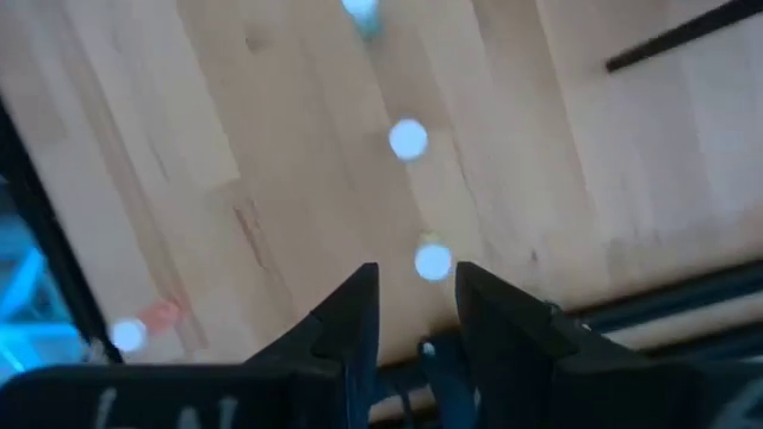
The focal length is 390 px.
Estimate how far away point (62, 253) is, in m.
0.37
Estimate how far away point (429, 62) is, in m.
0.32
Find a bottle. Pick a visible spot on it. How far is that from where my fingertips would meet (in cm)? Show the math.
Where the fingertips would meet: at (416, 280), depth ≈ 10.9 cm
Bottle: at (434, 262), depth ≈ 28.3 cm
Forward = object depth − fingertip depth = 28.3 − 10.9 = 17.4 cm
Right of the fingertips ≈ 3.0 cm
Down from the fingertips ≈ 1.7 cm
Straight-line distance = √(forward² + right² + down²) = √(17.4² + 3.0² + 1.7²) = 17.7 cm
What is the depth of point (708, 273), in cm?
32.9
